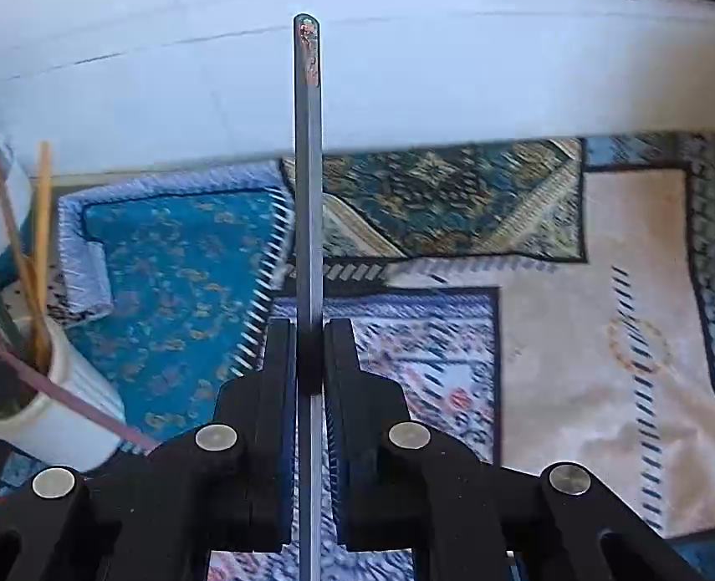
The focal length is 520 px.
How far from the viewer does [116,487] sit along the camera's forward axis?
2.79 inches

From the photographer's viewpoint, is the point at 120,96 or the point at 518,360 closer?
the point at 518,360

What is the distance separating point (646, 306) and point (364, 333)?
217mm

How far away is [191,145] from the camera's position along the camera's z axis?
1.399 feet

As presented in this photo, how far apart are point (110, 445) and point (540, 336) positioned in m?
0.318

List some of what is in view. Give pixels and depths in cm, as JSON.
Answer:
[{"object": "grey chopstick", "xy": [307, 175], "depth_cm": 13.5}, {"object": "patterned counter cloth", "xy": [608, 376], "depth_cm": 32.6}]

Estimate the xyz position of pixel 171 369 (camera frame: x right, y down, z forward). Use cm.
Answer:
(-14.2, 6.5, 38.0)

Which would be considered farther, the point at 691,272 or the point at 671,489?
the point at 691,272

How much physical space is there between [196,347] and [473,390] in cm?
21.0

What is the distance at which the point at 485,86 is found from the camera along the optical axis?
13.56 inches

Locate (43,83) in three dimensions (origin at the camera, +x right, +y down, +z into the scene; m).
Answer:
(-0.285, -0.182, 0.378)

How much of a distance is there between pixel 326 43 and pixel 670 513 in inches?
15.53

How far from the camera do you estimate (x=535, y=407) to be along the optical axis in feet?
1.062

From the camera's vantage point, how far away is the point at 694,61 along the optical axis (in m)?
0.292

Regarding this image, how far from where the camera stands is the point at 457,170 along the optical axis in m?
0.388

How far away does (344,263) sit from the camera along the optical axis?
0.417m

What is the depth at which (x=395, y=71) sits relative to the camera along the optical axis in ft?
1.131

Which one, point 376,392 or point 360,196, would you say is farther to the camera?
point 360,196
